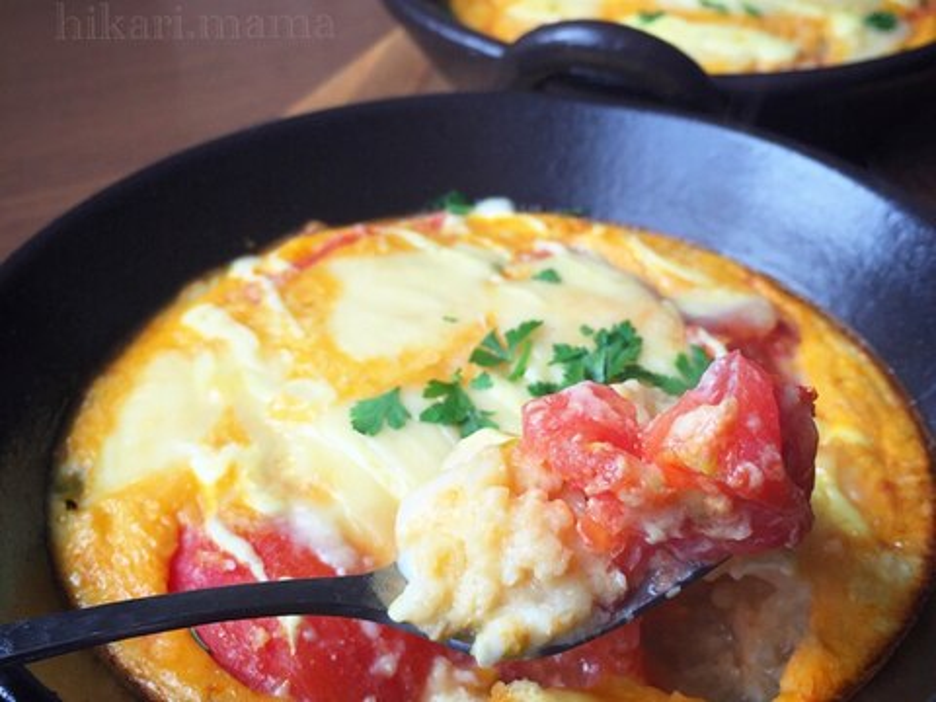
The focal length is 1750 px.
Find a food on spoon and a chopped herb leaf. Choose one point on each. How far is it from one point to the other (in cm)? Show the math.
Food on spoon: pixel (601, 507), depth ≈ 26.9 cm
Chopped herb leaf: pixel (685, 373), depth ≈ 32.6 cm
Gap across the image ≈ 2.8 cm
Depth gap = 32.6 - 26.9 = 5.7 cm
Distance = sqrt(gap across the image^2 + depth gap^2) = sqrt(2.8^2 + 5.7^2) = 6.4 cm
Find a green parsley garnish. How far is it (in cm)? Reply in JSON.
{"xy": [619, 363], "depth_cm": 32.4}
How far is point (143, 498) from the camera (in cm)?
31.3
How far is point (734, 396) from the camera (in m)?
0.27
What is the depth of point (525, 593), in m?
0.27
